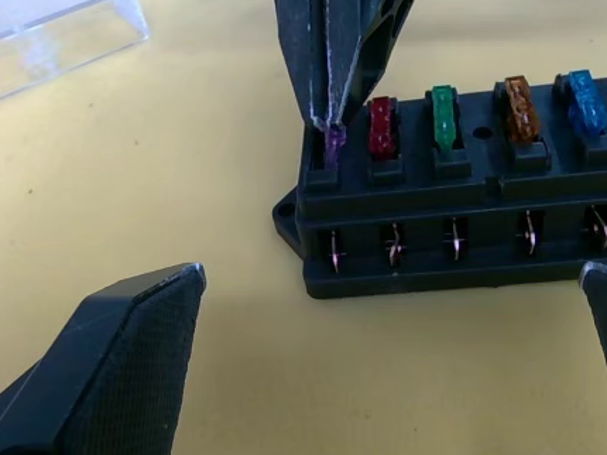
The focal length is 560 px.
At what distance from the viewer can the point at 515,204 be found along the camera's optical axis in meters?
0.124

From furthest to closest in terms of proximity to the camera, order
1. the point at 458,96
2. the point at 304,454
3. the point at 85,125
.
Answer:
1. the point at 85,125
2. the point at 458,96
3. the point at 304,454

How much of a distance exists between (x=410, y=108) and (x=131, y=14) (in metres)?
0.148

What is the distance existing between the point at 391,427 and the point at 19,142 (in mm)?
161

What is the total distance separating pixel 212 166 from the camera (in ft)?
0.584

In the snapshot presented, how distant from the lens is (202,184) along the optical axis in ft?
0.568

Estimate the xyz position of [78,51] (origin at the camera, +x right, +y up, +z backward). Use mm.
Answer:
(-92, 72, -235)

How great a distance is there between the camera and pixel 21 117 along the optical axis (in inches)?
8.24

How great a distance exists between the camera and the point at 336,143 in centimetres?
12.9

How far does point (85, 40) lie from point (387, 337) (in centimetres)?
18.7

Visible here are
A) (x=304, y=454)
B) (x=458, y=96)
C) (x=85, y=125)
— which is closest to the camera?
(x=304, y=454)

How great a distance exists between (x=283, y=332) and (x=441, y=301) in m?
0.040

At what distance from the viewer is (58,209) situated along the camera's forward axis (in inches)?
6.84

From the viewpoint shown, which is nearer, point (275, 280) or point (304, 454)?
point (304, 454)

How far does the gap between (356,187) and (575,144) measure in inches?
2.07

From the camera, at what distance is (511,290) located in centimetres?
13.6

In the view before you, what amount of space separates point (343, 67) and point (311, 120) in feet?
0.046

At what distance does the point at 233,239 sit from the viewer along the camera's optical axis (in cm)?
15.7

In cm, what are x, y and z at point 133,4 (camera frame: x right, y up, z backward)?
(-6.9, 9.0, -22.9)

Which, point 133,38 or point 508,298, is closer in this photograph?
point 508,298

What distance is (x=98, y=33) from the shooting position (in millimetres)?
242

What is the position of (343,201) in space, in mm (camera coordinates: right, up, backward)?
(9, 6, -126)
